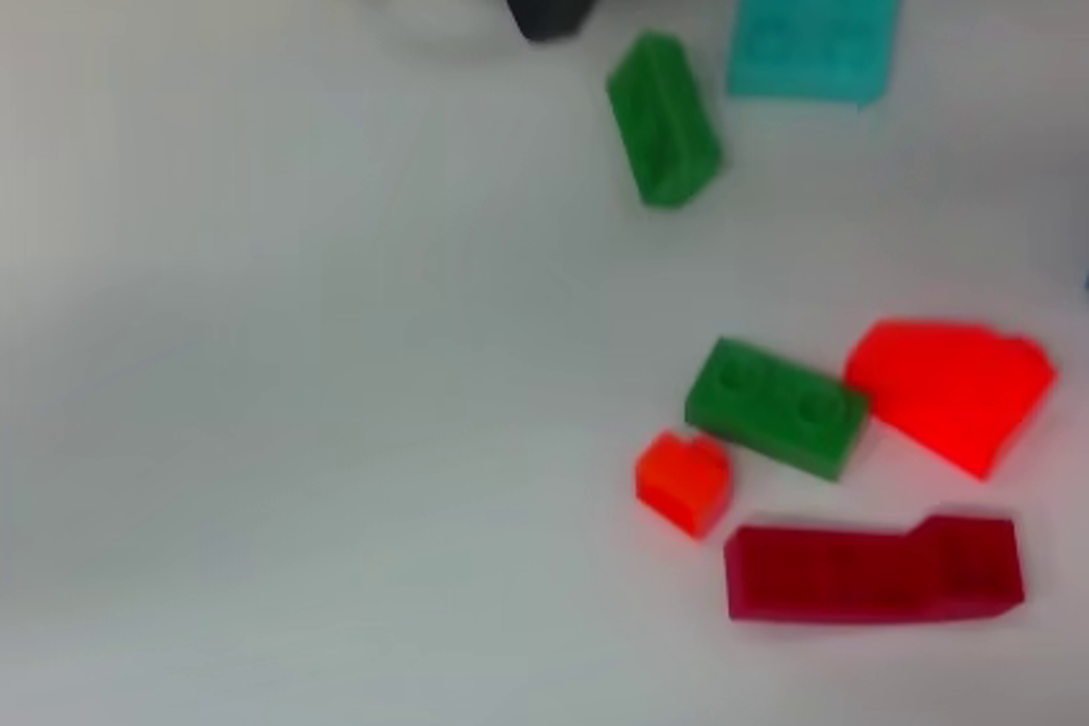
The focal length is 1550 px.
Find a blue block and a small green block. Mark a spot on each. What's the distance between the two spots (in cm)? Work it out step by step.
Blue block: at (817, 16), depth ≈ 32.5 cm
Small green block: at (755, 397), depth ≈ 29.7 cm
Difference in the image plane ≈ 8.3 cm
Depth difference = 32.5 − 29.7 = 2.8 cm
Straight-line distance = √(difference in the image plane² + depth difference²) = √(8.3² + 2.8²) = 8.8 cm
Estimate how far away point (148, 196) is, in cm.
35.3
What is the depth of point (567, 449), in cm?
31.2
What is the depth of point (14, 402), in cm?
34.2
